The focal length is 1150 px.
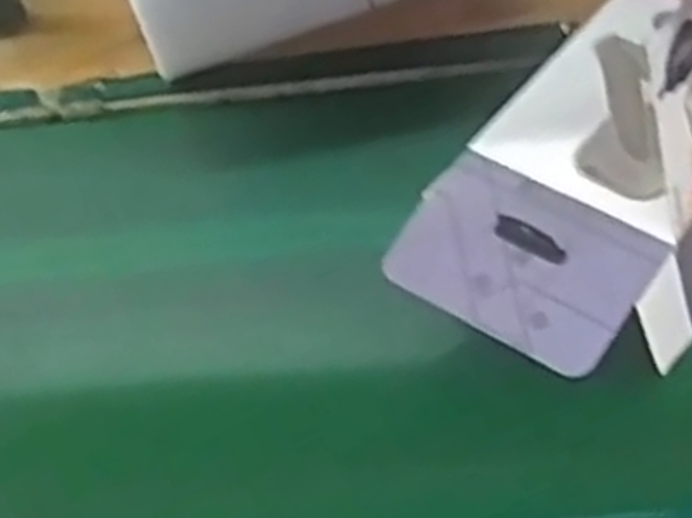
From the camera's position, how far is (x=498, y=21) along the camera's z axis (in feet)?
3.04

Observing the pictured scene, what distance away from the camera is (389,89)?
0.93 meters

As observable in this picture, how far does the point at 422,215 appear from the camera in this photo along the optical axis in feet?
2.35

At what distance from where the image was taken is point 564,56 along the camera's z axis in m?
0.78

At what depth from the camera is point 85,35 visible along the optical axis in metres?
1.07

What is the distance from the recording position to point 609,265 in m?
0.67

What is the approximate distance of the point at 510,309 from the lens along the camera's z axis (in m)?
0.67

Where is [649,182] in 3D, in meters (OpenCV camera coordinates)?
(0.180, -0.046, 0.671)

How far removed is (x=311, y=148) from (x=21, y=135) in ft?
0.81

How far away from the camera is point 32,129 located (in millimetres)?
969

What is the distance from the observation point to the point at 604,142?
70.0cm

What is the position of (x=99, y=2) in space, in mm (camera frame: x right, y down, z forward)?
(-219, -230, 1073)

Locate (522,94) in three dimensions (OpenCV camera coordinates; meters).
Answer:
(0.120, -0.111, 0.775)
